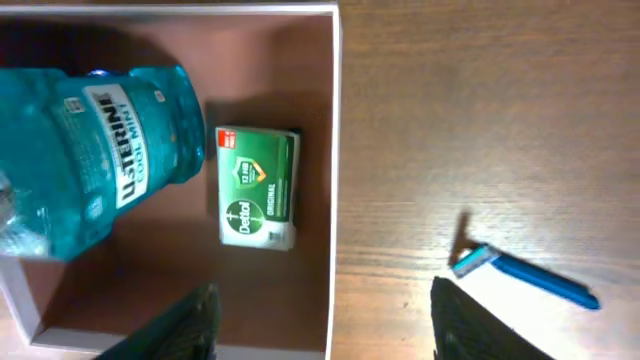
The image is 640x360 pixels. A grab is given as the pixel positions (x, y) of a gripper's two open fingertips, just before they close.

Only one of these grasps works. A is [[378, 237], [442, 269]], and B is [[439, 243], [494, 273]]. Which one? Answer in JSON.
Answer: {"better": "B", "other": "misses"}

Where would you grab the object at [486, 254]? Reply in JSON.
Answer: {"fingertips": [[451, 248], [485, 265]]}

